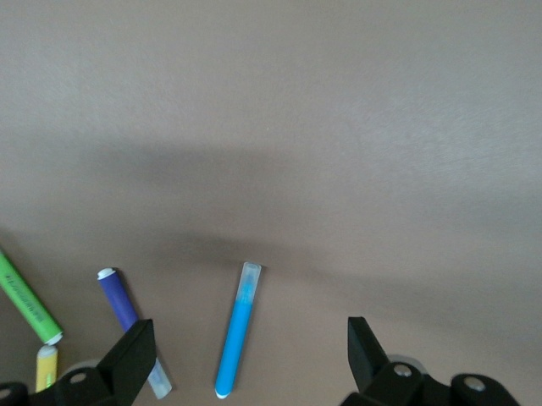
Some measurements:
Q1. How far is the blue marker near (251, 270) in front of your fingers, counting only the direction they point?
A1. Approx. 12.1 centimetres.

